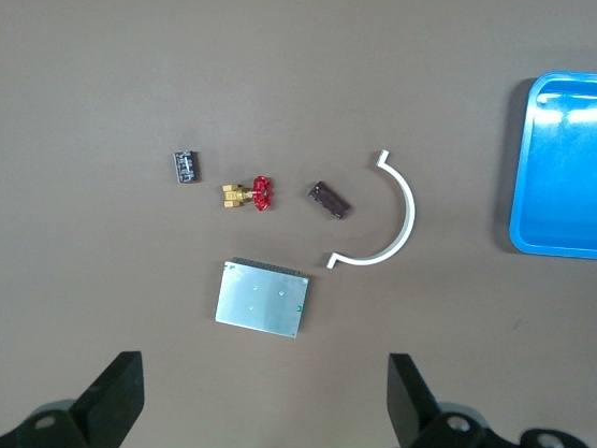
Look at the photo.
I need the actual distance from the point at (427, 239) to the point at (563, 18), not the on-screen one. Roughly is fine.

374 millimeters.

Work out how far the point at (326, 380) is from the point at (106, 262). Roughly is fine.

414 millimeters.

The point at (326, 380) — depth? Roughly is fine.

696 millimeters.

